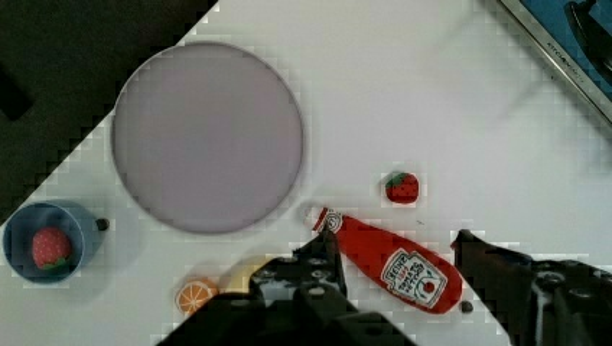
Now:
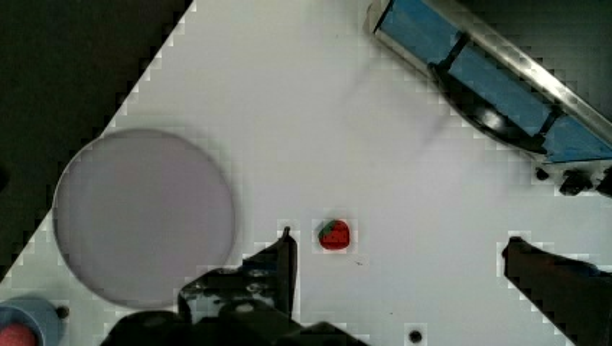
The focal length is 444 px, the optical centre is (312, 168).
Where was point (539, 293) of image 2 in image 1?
on the gripper
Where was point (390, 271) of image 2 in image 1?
hidden
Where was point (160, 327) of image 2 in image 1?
on the gripper
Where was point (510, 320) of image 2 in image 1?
out of view
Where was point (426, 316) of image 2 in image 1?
out of view
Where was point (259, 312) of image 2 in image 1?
on the gripper
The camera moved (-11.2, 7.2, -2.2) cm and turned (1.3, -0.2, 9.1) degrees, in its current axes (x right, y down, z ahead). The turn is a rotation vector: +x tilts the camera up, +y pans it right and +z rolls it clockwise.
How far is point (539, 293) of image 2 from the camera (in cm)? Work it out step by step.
Match in image 1: it moves with the camera, so can't triangulate
Depth ≈ 14.6 cm
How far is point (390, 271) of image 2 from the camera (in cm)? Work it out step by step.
Match in image 1: hidden, so can't triangulate
Depth ≈ 60.0 cm
